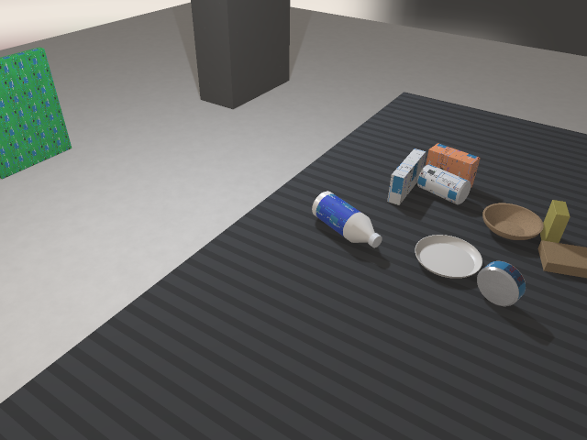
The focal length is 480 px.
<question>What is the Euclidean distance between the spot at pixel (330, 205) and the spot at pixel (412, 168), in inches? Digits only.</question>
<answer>10.3</answer>
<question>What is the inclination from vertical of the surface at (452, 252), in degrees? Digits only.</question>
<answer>90</answer>
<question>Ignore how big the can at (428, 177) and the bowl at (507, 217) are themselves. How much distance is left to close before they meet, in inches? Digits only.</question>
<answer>2.7</answer>
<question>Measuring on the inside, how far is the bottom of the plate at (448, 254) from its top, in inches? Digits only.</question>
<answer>0.6</answer>
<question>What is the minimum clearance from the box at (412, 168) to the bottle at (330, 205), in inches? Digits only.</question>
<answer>5.6</answer>
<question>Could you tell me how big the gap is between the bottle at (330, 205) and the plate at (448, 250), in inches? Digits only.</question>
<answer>2.9</answer>
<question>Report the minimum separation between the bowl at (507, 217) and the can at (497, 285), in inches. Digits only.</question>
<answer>6.2</answer>
